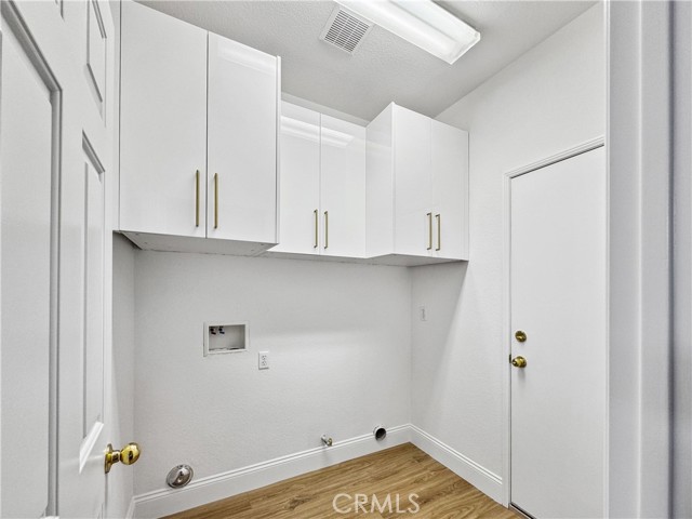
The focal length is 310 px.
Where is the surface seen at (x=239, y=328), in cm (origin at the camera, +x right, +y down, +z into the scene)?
(-68, 44, 198)

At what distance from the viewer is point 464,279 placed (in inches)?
85.8

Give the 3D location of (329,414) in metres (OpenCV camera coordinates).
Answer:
(-0.12, 1.12, 2.23)

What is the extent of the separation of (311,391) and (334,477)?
0.56 meters

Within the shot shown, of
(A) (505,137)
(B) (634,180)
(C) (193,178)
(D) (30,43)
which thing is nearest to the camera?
(B) (634,180)

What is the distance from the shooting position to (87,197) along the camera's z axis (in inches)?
25.3

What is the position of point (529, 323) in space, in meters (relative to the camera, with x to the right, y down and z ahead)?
(1.04, 0.36, 1.76)

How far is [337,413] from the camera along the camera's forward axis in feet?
7.43

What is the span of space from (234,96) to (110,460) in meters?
1.49

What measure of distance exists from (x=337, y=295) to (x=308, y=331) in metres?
0.34

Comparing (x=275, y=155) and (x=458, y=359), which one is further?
(x=458, y=359)

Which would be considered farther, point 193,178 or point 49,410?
point 193,178

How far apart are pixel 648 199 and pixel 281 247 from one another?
1.70 meters

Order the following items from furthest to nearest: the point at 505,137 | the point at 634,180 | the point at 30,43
the point at 505,137 → the point at 30,43 → the point at 634,180

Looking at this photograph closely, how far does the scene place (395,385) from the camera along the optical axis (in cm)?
254

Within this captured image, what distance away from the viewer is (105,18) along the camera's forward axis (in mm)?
823

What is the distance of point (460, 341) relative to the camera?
218 cm

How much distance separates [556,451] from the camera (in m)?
1.61

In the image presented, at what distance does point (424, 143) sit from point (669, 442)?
2.02m

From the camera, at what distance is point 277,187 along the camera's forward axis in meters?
1.59

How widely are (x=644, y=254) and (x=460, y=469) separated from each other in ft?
7.82

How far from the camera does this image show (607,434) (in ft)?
0.94

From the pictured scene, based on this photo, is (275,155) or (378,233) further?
(378,233)
